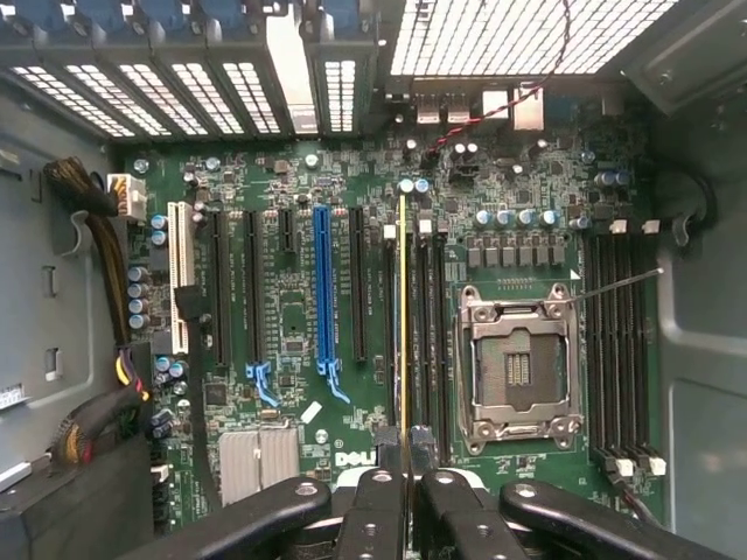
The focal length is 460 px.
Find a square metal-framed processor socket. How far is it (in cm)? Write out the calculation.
Position in the image: (518, 369)
Opposite edges: (513, 300), (521, 439)
Size in pixels = √((521 − 513)² + (439 − 300)²) = 139 px
Actual size ≈ 8.5 cm
Depth = focal length × actual size ÷ size in pixels = 460 × 8.5 ÷ 139 = 28.1 cm
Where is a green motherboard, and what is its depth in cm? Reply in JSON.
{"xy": [293, 338], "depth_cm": 27.7}
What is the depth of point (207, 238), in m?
0.273
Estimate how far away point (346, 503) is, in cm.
10.3
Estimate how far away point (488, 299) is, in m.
0.283
